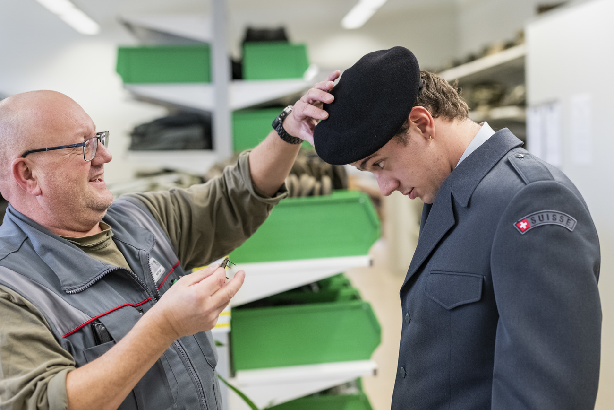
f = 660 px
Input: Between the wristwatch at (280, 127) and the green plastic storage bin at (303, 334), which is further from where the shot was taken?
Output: The green plastic storage bin
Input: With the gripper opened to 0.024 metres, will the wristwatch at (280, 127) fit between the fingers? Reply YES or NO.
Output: NO
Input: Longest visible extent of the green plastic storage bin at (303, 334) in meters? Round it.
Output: 0.4 metres
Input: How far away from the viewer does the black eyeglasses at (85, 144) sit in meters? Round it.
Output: 1.2 metres
